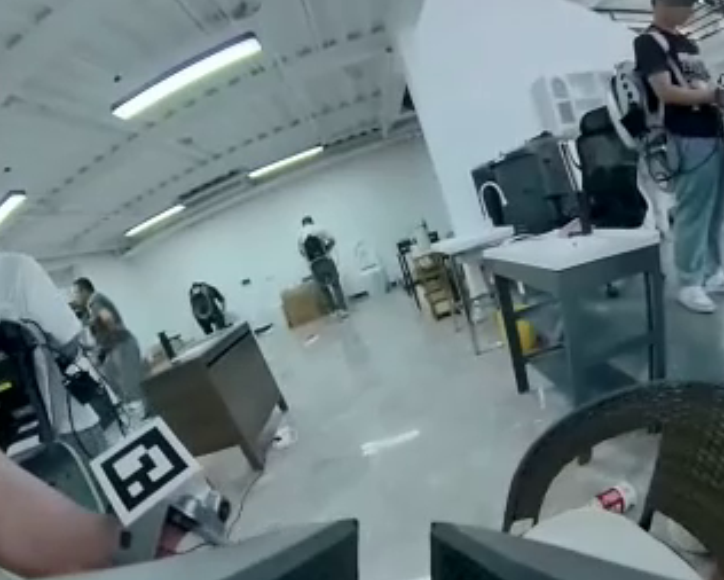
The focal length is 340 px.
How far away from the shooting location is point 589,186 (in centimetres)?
206.6

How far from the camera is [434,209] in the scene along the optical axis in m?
5.018

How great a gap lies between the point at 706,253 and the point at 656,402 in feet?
4.777

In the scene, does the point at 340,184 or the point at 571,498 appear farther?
the point at 340,184

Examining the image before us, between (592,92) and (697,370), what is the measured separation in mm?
3632

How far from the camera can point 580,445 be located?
0.525 m

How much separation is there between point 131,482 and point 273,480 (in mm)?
1755

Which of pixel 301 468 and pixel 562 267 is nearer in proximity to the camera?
pixel 562 267

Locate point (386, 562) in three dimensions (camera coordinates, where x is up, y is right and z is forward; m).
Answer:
(-0.912, 0.061, 0.944)

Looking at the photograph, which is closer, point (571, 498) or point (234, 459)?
point (571, 498)

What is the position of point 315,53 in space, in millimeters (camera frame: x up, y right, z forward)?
(2265, -481, 3136)

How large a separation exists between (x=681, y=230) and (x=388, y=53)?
2.973 m

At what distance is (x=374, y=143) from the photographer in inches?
198.17

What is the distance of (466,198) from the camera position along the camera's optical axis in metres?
3.006

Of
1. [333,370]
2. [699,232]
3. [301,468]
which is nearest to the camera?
[699,232]

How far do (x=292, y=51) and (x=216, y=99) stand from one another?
882 mm

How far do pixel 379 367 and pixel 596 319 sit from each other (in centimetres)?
180.6

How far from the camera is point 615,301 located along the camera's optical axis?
4.741 feet

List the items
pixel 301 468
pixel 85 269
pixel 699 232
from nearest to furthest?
pixel 699 232 → pixel 301 468 → pixel 85 269

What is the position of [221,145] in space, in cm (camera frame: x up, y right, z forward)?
(191.8, -184.4, 444.5)

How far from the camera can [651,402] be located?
442 mm

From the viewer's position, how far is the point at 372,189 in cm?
505.1

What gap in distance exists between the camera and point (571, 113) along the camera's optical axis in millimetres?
3226
